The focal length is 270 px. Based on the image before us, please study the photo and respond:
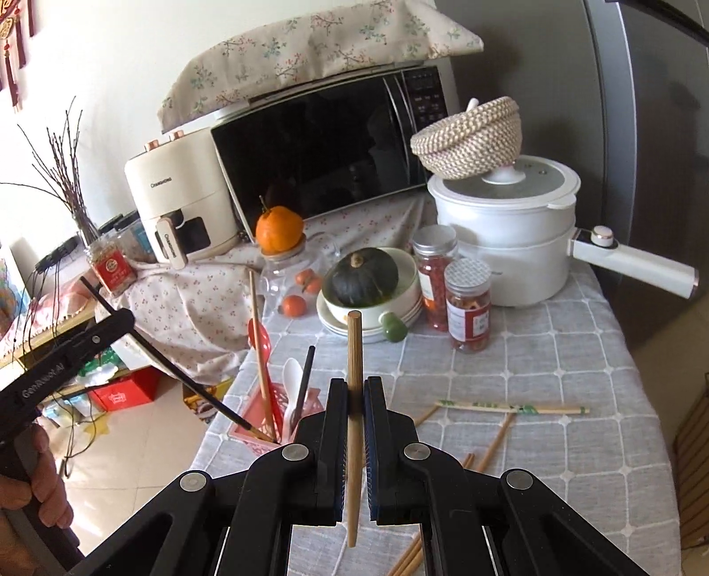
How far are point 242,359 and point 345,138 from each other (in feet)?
1.828

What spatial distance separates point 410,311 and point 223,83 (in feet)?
1.616

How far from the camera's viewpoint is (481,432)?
0.330 m

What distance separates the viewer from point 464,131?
364 mm

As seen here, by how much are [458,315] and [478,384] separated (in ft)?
0.305

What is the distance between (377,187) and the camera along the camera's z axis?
636 mm

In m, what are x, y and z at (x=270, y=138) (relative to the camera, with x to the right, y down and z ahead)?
(-0.156, -0.293, 0.534)

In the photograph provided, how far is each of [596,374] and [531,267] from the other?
6.83 inches

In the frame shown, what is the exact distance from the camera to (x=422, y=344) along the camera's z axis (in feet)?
1.517

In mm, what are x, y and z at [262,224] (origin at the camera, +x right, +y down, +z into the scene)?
(-151, -118, 498)

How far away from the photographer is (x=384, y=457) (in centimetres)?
7.5

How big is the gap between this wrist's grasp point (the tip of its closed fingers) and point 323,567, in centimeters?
26.1

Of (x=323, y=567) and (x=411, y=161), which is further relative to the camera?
(x=411, y=161)

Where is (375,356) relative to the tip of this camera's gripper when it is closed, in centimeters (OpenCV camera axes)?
(2.7, 4.8, 33.6)

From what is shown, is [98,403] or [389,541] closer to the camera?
[389,541]

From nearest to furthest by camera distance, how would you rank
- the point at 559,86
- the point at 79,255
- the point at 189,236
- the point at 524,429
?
the point at 524,429 < the point at 559,86 < the point at 189,236 < the point at 79,255

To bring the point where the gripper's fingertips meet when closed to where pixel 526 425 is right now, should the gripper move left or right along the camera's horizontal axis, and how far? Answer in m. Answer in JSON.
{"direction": "right", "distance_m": 0.194}

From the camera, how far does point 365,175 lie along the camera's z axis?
0.619m

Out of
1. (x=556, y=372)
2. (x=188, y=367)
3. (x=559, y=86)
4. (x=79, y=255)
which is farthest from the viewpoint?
(x=79, y=255)

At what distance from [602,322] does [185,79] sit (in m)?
0.778

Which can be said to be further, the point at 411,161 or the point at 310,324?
the point at 411,161

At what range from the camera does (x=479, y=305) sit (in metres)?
0.376

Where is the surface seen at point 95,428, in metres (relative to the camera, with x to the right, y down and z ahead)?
(-0.969, 0.487, 0.846)

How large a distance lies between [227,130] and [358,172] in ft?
0.887

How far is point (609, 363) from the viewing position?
327 mm

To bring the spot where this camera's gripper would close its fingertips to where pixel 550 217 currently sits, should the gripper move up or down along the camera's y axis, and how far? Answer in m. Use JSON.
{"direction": "up", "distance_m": 0.140}

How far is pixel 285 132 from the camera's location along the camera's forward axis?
21.06 inches
